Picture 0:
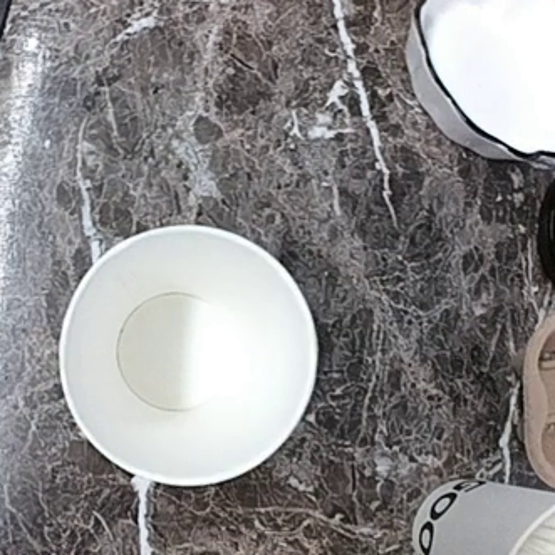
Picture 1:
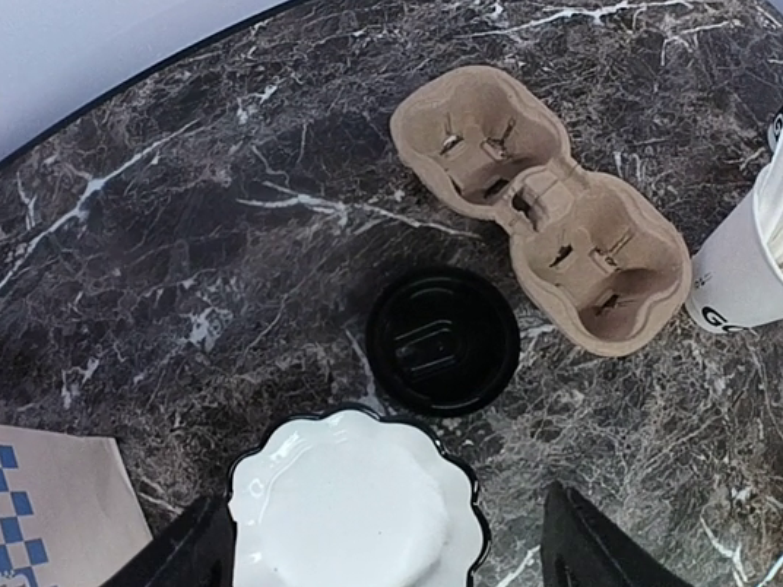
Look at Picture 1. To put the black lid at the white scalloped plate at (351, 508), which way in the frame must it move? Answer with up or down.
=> Down
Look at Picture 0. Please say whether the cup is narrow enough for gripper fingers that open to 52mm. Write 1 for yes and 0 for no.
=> 0
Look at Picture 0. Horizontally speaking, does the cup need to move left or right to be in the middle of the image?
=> Right
